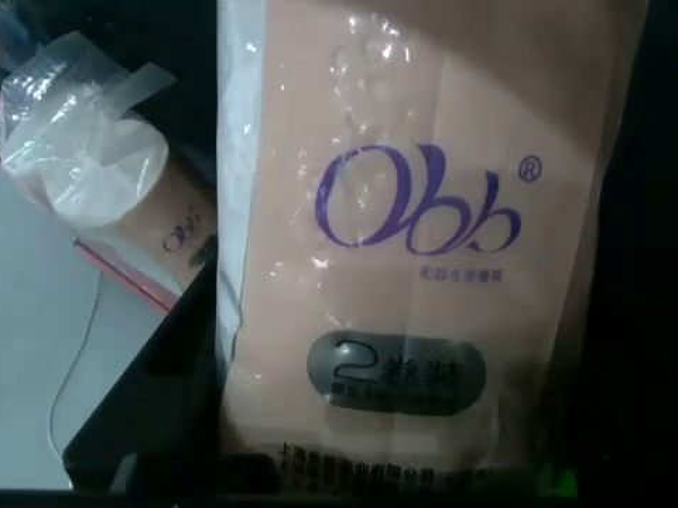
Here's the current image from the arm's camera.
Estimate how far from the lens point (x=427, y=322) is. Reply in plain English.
Estimated at 7.3 centimetres.
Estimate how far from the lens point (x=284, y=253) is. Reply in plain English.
Estimated at 7.5 centimetres.
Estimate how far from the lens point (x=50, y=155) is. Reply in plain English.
Estimated at 28.2 centimetres.
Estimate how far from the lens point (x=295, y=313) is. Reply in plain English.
Estimated at 7.6 centimetres.
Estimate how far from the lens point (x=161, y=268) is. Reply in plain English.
Estimated at 29.3 centimetres.
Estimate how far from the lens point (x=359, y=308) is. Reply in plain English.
Estimated at 7.4 centimetres.
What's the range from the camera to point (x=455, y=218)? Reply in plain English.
About 7.0 centimetres from the camera.
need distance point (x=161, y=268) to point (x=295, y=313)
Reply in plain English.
Roughly 24.0 centimetres.
